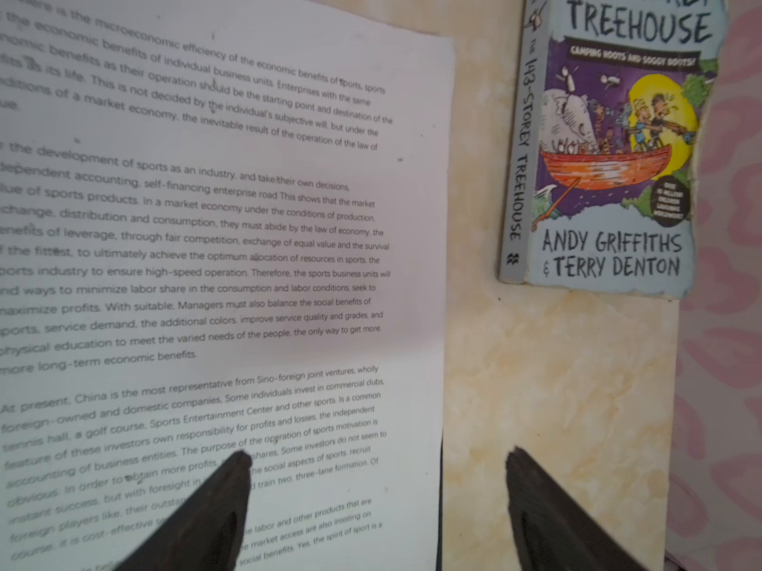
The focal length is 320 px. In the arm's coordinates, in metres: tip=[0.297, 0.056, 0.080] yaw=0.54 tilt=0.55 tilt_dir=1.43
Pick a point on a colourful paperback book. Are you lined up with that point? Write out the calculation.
Colourful paperback book: at (619, 68)
Spot straight below the gripper: (322, 388)
Offset right in the picture ≈ 0.173 m
Offset up in the picture ≈ 0.166 m
Picture right, in the arm's axes = (cos(yaw), sin(yaw)) = (cos(0.54), sin(0.54)) = (0.858, 0.514)
Picture up, in the arm's axes = (-sin(yaw), cos(yaw)) = (-0.514, 0.858)
Move = offset right × picture right + offset up × picture up = 0.173 × (0.858, 0.514) + 0.166 × (-0.514, 0.858) = (0.063, 0.231) m
Goal = tip + move = (0.297, 0.056) + (0.063, 0.231) = (0.360, 0.287) m
Length of the move = √(0.063² + 0.231²) = 0.239 m
Lined up (within 0.02 m)? 0.239 ≥ 0.02, so no
